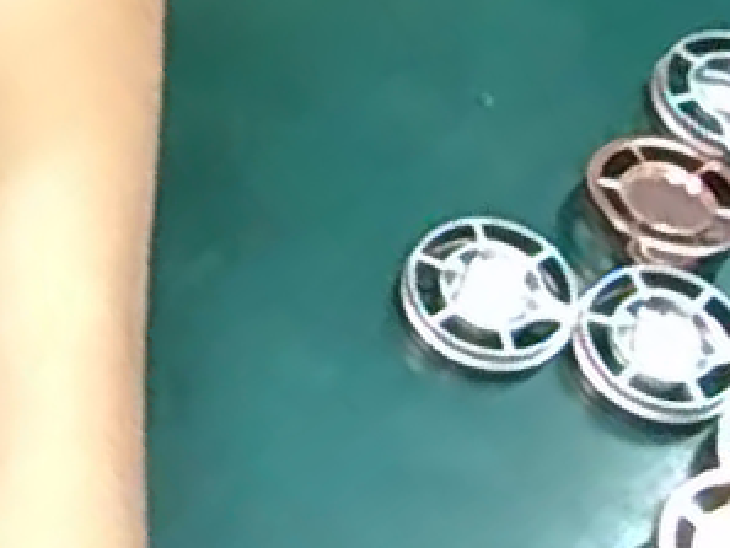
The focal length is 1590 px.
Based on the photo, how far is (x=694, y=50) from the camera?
0.43 meters

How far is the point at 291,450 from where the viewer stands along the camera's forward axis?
13.44 inches

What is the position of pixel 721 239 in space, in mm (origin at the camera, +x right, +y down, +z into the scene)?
(83, -7, 393)

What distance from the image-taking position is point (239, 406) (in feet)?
1.14

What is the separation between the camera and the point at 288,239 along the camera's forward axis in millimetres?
375

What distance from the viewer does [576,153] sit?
41.3 centimetres

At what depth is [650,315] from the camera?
377mm

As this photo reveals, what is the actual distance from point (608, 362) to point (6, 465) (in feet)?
0.52

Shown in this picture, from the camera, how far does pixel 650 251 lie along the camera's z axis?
1.264 ft

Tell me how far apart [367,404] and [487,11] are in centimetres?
13.3

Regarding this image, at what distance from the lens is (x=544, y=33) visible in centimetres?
43.8

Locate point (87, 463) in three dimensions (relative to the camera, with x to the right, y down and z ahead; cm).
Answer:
(-4.7, 3.2, 26.7)

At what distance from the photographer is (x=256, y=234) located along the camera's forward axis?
1.224 ft

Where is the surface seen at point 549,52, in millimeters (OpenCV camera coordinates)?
(47, -57, 434)
